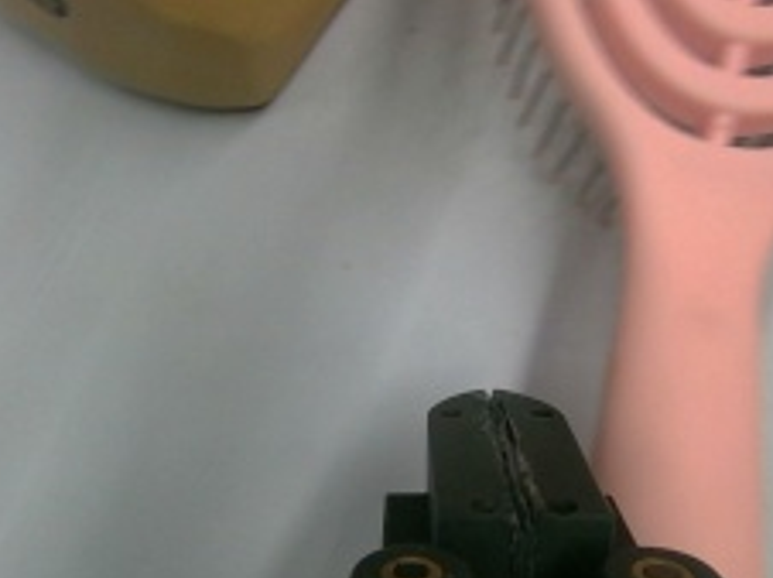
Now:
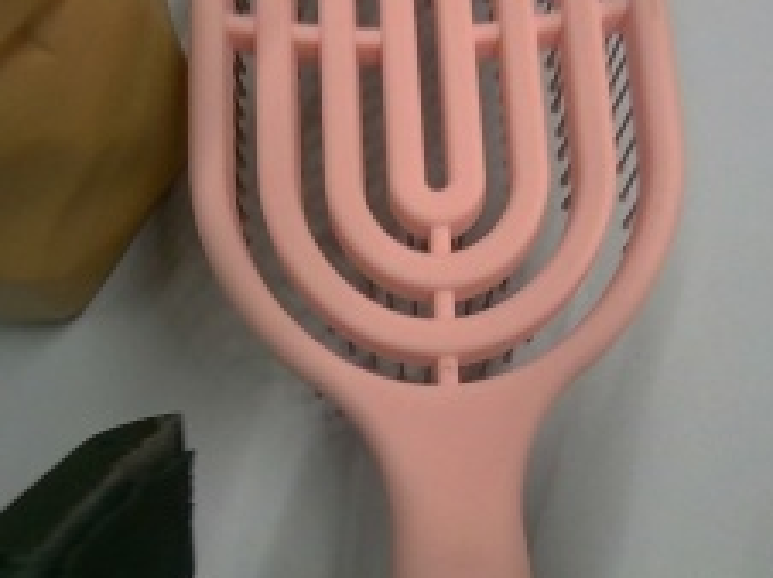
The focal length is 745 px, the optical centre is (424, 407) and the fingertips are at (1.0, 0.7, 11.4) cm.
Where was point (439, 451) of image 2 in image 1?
[696, 207]
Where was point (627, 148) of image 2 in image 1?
out of view
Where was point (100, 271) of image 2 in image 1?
[298, 53]
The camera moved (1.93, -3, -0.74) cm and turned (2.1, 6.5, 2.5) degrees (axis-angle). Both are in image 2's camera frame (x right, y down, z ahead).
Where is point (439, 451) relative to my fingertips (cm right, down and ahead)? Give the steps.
In image 1: (696, 207)
Lens distortion: small
With the camera's turn undone = (696, 207) rotated by (-2.1, -6.5, -2.5) degrees = (594, 233)
Disparity in y = 233 - 451 = -218 px
Pixels from centre = 233 - 407 = -174 px
Depth = (focal length · move down - pixels from centre · move ahead) / disparity = (745 · (-3) - (-174) · (-0.74)) / (-218) = (-2235 - 128.76) / (-218) = -2363.76 / (-218) = 10.8 cm
Right of the camera = (x - centre x) · depth / focal length = (439 - 424) · 10.8 / 745 = 0.2 cm
Down from the camera = (y - centre y) · depth / focal length = (451 - 407) · 10.8 / 745 = 0.6 cm
From the fingertips = (right, down, depth) - fingertips = (0.2, 0.6, 10.8) - (1.0, 0.7, 11.4) = (-0.8, -0.1, -0.6) cm
If I closed now, would that point be between the fingertips? yes
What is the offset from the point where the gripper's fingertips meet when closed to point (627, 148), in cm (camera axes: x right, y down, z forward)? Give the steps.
In image 1: out of view, so can't triangulate
Estimated depth ≈ 12.1 cm
Right of the camera = (x - centre x) · depth / focal length = (627 - 424) · 12.1 / 745 = 3.3 cm
Down from the camera = (y - centre y) · depth / focal length = (148 - 407) · 12.1 / 745 = -4.2 cm
From the fingertips = (right, down, depth) - fingertips = (3.3, -4.2, 12.1) - (1.0, 0.7, 11.4) = (2.3, -4.9, 0.7) cm
If I closed now, would that point be between the fingertips? no
